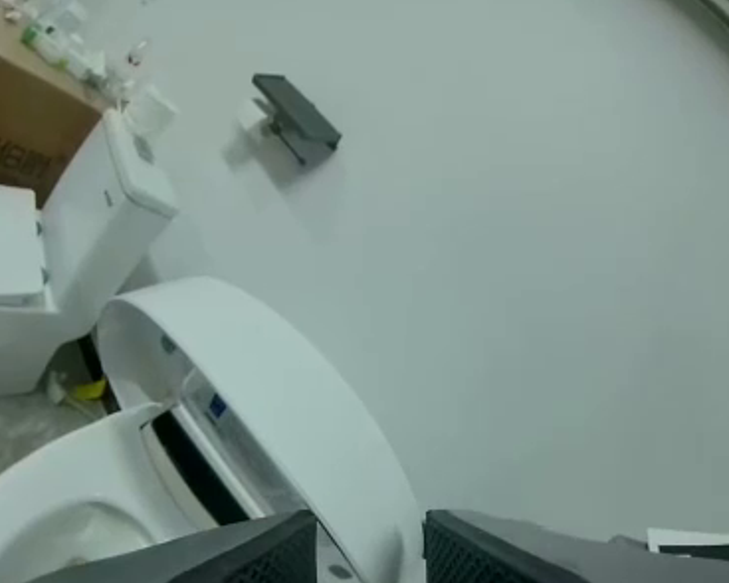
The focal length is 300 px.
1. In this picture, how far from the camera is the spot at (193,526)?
33.1 centimetres
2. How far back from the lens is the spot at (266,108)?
69.9 centimetres
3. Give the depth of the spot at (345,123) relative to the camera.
71.1 centimetres
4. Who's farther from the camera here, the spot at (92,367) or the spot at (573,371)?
The spot at (92,367)
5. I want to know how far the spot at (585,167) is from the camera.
55.9 centimetres
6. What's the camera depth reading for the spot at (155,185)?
52.8 centimetres
